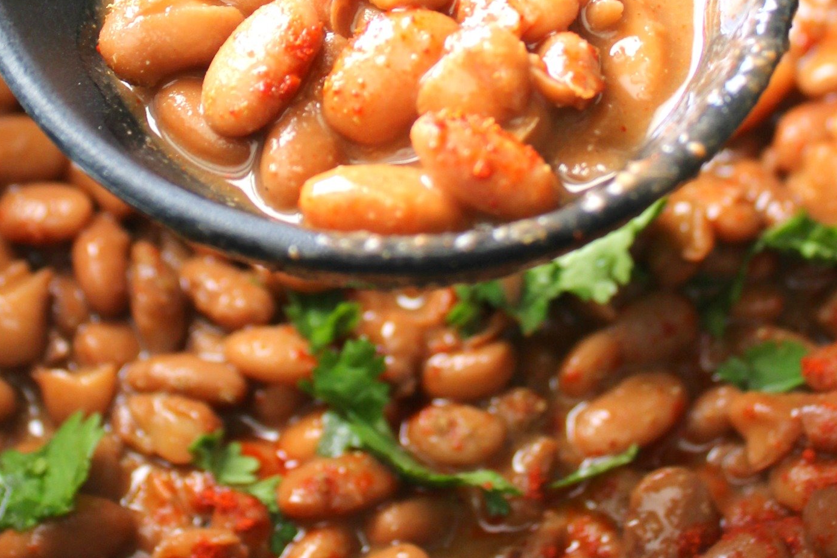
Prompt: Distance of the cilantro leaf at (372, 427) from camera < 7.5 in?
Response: No

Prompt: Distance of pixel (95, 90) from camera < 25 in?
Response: Yes

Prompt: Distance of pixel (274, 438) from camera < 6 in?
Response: No

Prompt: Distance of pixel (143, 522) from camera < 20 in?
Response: Yes

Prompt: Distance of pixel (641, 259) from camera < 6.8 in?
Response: No

